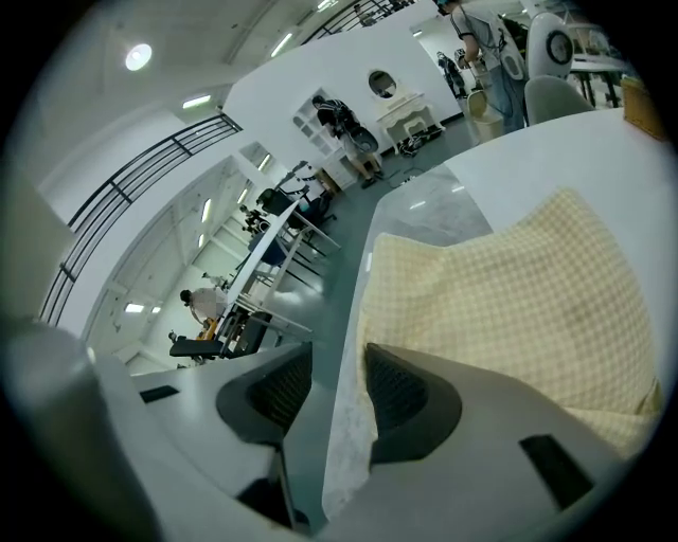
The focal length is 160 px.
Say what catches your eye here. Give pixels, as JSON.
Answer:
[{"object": "pants", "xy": [530, 308]}]

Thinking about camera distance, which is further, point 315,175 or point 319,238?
point 315,175

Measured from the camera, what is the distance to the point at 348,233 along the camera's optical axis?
6.776 ft

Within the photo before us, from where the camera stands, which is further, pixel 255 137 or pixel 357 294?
pixel 255 137

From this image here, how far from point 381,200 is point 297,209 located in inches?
97.59

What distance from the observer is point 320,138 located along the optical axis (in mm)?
2827

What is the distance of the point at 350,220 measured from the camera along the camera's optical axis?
2.250 meters

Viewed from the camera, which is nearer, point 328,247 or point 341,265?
point 341,265

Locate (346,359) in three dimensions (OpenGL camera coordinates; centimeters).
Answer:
(1.1, -13.2, -21.0)

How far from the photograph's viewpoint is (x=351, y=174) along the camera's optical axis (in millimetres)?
3014

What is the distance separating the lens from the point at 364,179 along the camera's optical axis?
2836mm

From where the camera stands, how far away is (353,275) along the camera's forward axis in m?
1.522

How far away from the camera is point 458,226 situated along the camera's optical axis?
0.204m

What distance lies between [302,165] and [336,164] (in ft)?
2.815

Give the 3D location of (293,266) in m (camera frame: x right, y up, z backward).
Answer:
(-0.764, 0.021, -2.660)

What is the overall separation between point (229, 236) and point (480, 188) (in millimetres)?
6866

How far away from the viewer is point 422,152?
6.619ft

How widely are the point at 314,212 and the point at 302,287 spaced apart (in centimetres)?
123.5
